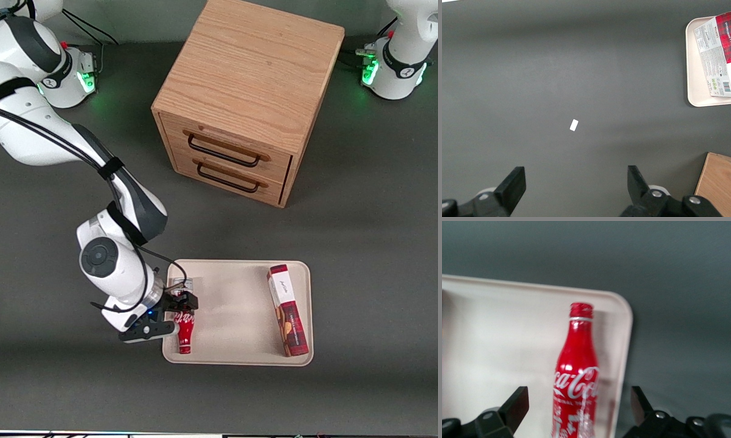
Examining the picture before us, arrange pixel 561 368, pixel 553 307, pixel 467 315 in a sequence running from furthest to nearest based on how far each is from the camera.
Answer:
pixel 467 315
pixel 553 307
pixel 561 368

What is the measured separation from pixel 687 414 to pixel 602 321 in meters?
0.16

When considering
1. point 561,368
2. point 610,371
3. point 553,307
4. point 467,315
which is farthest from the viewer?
point 467,315

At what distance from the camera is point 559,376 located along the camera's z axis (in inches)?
7.77

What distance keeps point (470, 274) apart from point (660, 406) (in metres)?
0.34

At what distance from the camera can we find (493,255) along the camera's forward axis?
273 millimetres

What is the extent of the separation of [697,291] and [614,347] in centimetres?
12.7

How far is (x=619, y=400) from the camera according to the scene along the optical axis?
0.742 feet

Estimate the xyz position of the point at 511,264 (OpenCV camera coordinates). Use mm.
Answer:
(-119, -101, 267)

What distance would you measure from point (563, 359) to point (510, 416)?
97mm

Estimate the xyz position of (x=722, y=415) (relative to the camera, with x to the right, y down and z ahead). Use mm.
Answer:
(141, 91, 182)

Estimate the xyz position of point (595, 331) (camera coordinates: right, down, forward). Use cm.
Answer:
(0.9, 0.2, 23.7)

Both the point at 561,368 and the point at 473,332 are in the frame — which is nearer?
the point at 561,368

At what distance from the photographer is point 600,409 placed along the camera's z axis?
0.23m

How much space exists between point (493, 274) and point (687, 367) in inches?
12.17

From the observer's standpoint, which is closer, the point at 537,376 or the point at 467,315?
the point at 537,376

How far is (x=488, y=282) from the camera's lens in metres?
0.27

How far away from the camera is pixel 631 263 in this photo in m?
0.24

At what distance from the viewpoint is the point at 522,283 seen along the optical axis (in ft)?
0.84

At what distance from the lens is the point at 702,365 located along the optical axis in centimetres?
21.1

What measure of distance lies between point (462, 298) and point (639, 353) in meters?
0.29

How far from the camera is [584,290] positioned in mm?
240
